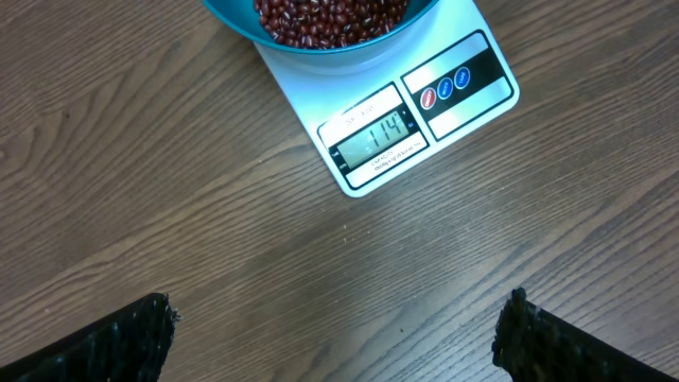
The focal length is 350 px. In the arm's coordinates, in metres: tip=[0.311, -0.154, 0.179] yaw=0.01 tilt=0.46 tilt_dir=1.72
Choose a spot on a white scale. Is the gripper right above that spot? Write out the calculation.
White scale: at (383, 113)
Going straight down, the gripper lands at: (355, 232)
Error right in the picture: about 0.021 m
Error up in the picture: about 0.092 m
Picture right, in the arm's axes = (cos(yaw), sin(yaw)) = (cos(0.01), sin(0.01)) = (1.000, 0.010)
Picture up, in the arm's axes = (-sin(yaw), cos(yaw)) = (-0.010, 1.000)
Move = error right * picture right + error up * picture up = 0.021 * (1.000, 0.010) + 0.092 * (-0.010, 1.000) = (0.020, 0.092) m
Goal = tip + move = (0.311, -0.154) + (0.020, 0.092) = (0.331, -0.062) m
Distance to move = sqrt(0.020^2 + 0.092^2) = 0.094 m
Lined up (within 0.02 m)? 0.094 >= 0.02, so no
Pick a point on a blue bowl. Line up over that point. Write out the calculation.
Blue bowl: at (229, 15)
Going straight down, the gripper lands at: (355, 232)
Error right in the picture: about -0.070 m
Error up in the picture: about 0.133 m
Picture right, in the arm's axes = (cos(yaw), sin(yaw)) = (cos(0.01), sin(0.01)) = (1.000, 0.010)
Picture up, in the arm's axes = (-sin(yaw), cos(yaw)) = (-0.010, 1.000)
Move = error right * picture right + error up * picture up = -0.070 * (1.000, 0.010) + 0.133 * (-0.010, 1.000) = (-0.071, 0.132) m
Goal = tip + move = (0.311, -0.154) + (-0.071, 0.132) = (0.240, -0.022) m
Distance to move = sqrt((-0.071)^2 + 0.132^2) = 0.150 m
Lined up already (within 0.02 m)? 0.150 >= 0.02, so no
